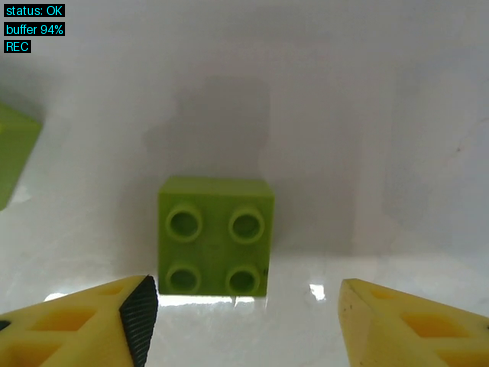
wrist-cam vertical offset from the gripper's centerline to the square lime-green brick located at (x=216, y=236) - 0.9 inches up
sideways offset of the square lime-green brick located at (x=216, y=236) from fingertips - 0.3 inches left
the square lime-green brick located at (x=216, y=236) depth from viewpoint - 3.2 inches
